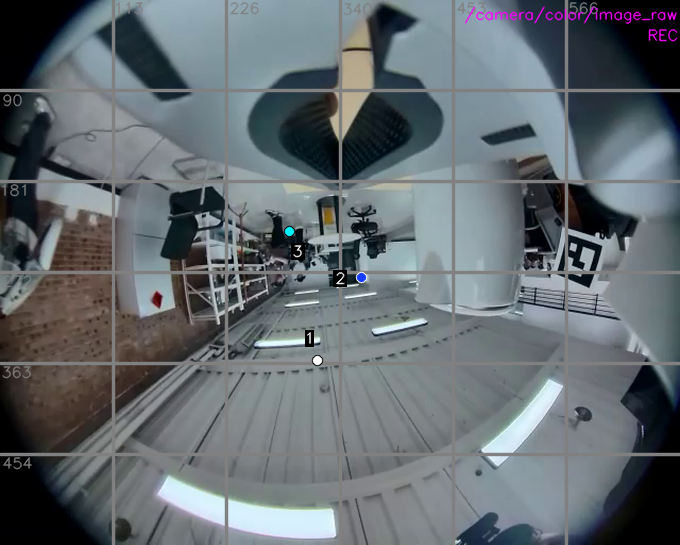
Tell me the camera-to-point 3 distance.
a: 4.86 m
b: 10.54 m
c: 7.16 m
a
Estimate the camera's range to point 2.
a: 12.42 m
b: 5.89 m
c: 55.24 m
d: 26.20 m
b
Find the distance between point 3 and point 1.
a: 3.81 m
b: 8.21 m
a
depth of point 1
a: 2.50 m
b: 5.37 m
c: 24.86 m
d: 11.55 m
a
